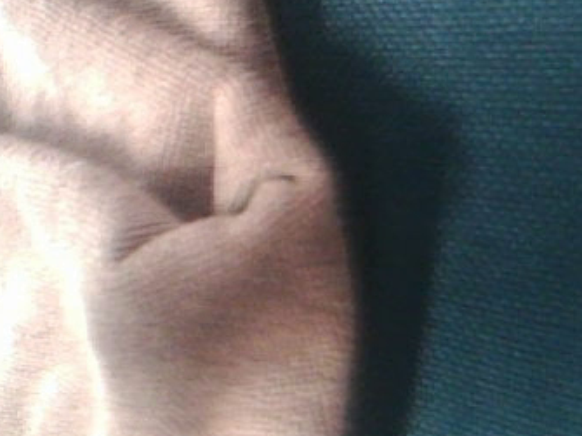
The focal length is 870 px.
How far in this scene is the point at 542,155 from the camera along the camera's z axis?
123 mm

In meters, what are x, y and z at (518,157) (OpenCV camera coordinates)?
(0.033, -0.009, 0.125)

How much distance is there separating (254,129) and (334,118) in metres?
0.026

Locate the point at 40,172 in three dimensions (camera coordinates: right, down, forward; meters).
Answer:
(-0.039, -0.007, 0.136)

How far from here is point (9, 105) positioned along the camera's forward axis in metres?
0.158

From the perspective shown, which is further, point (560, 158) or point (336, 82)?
point (336, 82)

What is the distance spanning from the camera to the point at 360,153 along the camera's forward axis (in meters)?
0.142

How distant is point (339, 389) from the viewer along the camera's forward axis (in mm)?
127

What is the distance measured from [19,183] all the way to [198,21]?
4.0cm

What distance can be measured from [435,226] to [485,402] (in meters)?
0.028

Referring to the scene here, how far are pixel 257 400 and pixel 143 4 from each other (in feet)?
0.212

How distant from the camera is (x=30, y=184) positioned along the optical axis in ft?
0.454

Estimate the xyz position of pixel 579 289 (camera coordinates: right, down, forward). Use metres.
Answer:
(0.040, 0.010, 0.122)

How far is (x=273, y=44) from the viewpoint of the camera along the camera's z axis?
5.26 inches

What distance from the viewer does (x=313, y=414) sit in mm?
128

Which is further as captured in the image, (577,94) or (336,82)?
(336,82)

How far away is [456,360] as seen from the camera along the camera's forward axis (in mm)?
135

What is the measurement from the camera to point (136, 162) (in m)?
0.134

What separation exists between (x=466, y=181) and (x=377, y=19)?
29 mm

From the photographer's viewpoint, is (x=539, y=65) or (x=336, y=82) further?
(x=336, y=82)

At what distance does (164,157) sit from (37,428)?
0.063 m
